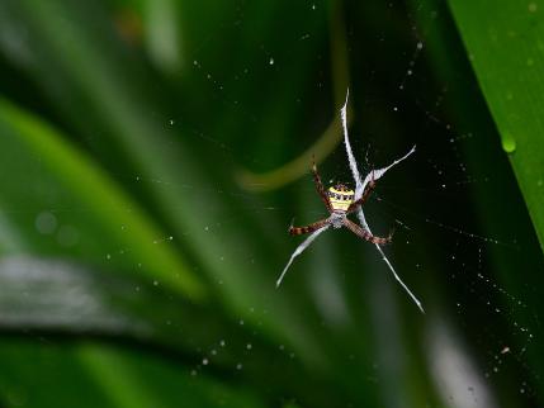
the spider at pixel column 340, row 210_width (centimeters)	2.2
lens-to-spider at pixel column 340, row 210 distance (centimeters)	25.4
